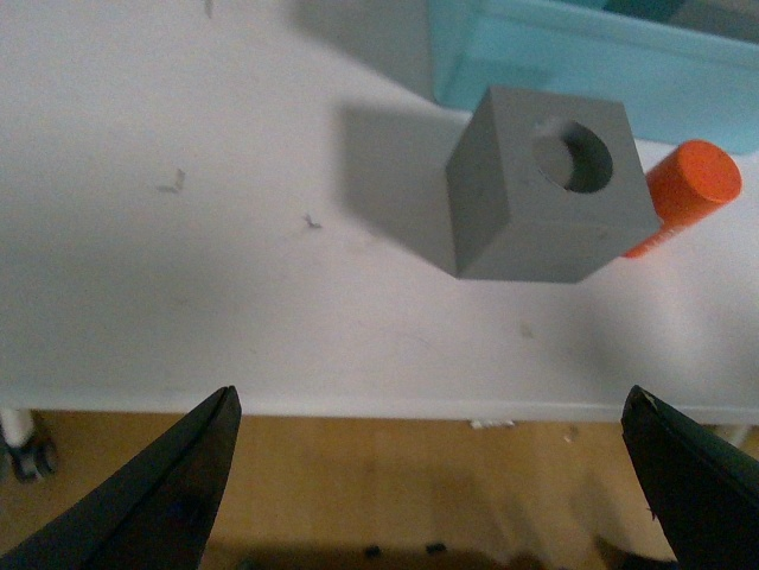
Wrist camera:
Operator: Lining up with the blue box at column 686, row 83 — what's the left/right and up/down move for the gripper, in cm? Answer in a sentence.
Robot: The move is 20.5 centimetres right and 3.2 centimetres up.
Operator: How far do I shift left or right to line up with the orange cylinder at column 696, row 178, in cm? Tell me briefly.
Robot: Close to 17.8 centimetres right.
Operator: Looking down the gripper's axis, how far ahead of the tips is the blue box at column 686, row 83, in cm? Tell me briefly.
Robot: About 27.7 centimetres along the axis.
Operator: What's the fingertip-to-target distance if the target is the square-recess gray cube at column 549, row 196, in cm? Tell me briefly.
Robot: Close to 18.0 centimetres.
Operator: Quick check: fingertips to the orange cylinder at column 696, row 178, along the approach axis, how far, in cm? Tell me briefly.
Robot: About 19.4 centimetres, forward only.
